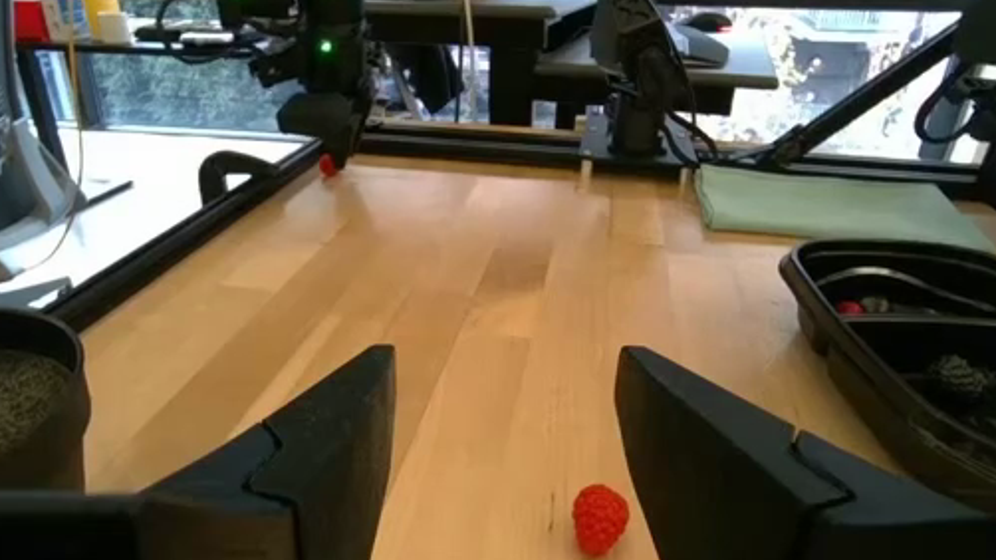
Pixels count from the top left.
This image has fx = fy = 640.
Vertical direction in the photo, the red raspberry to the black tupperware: up.
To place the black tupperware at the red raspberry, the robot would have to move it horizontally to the left in the image.
